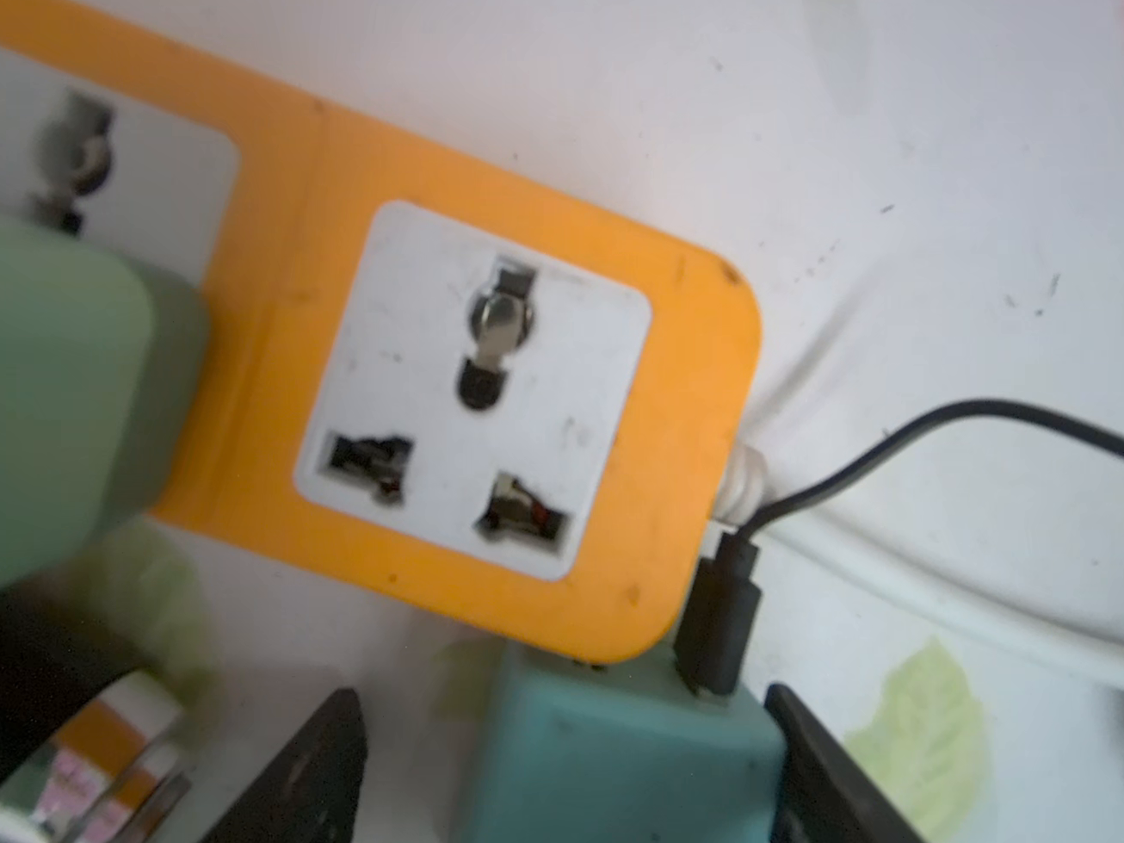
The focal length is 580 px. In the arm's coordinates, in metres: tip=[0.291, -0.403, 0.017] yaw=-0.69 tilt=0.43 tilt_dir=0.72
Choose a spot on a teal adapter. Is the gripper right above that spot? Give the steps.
Teal adapter: pixel (616, 789)
Where the gripper would land: (567, 723)
Offset right in the picture ≈ 0.004 m
Offset up in the picture ≈ 0.007 m (measured in the arm's xy plane; from this camera angle, the point appears below the landing spot)
Picture right, in the arm's axes = (cos(yaw), sin(yaw)) = (cos(-0.69), sin(-0.69)) = (0.771, -0.637)
Picture up, in the arm's axes = (-sin(yaw), cos(yaw)) = (0.637, 0.771)
Move = offset right · picture right + offset up · picture up = 0.004 · (0.771, -0.637) + 0.007 · (0.637, 0.771) = (0.008, 0.003) m
Goal = tip + move = (0.291, -0.403) + (0.008, 0.003) = (0.299, -0.400) m
Distance to move = √(0.008² + 0.003²) = 0.009 m
Lined up (within 0.02 m)? 0.009 < 0.02, so yes
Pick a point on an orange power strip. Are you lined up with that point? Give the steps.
Orange power strip: pixel (293, 255)
Where the gripper would land: (567, 723)
Offset right in the picture ≈ -0.033 m
Offset up in the picture ≈ 0.068 m
Picture right, in the arm's axes = (cos(yaw), sin(yaw)) = (cos(-0.69), sin(-0.69)) = (0.771, -0.637)
Picture up, in the arm's axes = (-sin(yaw), cos(yaw)) = (0.637, 0.771)
Move = offset right · picture right + offset up · picture up = -0.033 · (0.771, -0.637) + 0.068 · (0.637, 0.771) = (0.018, 0.073) m
Goal = tip + move = (0.291, -0.403) + (0.018, 0.073) = (0.309, -0.330) m
Distance to move = √(0.018² + 0.073²) = 0.075 m
Lined up (within 0.02 m)? 0.075 ≥ 0.02, so no
